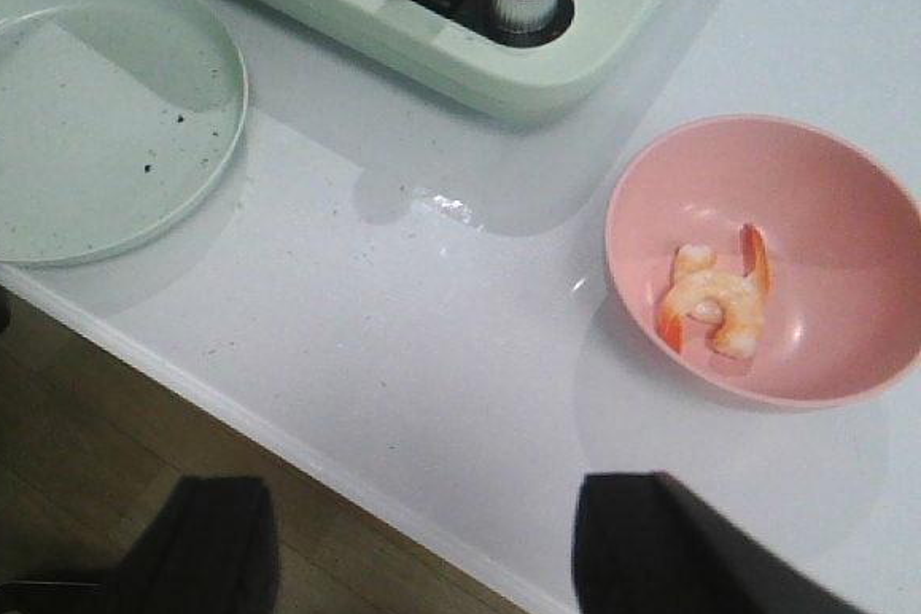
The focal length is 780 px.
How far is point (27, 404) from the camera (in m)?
1.200
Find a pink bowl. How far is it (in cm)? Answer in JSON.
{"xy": [842, 228], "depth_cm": 35.4}
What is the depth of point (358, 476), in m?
0.339
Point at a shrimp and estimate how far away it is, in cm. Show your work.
Pixel: (738, 296)
Opposite edges: (676, 281), (763, 297)
Size in pixels = √((763 - 676)² + (297 - 281)²) = 88 px
Physical size ≈ 3.9 cm
Distance from the camera = focal length × physical size / size in pixels = 780 × 3.9 / 88 = 34.6 cm
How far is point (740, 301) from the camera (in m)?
0.352
